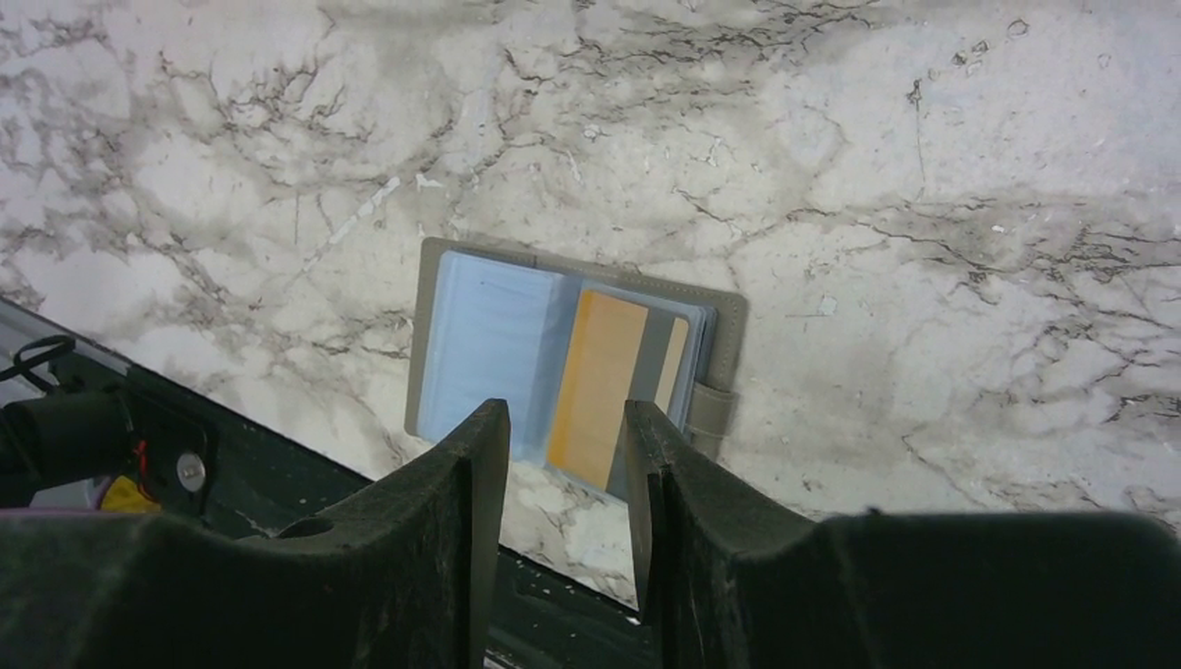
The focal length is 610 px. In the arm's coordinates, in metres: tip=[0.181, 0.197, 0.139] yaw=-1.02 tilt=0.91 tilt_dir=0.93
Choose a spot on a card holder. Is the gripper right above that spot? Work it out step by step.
Card holder: at (710, 397)
Spot straight below the gripper: (690, 369)
Offset right in the picture ≈ 0.007 m
Offset up in the picture ≈ -0.012 m
Picture right, in the arm's axes = (cos(yaw), sin(yaw)) = (cos(-1.02), sin(-1.02)) = (0.523, -0.852)
Picture up, in the arm's axes = (-sin(yaw), cos(yaw)) = (0.852, 0.523)
Move = offset right * picture right + offset up * picture up = 0.007 * (0.523, -0.852) + (-0.012) * (0.852, 0.523) = (-0.007, -0.012) m
Target = tip + move = (0.181, 0.197) + (-0.007, -0.012) = (0.174, 0.185) m
Distance to move = sqrt((-0.007)^2 + (-0.012)^2) = 0.014 m
Lined up (within 0.02 m)? 0.014 < 0.02, so yes
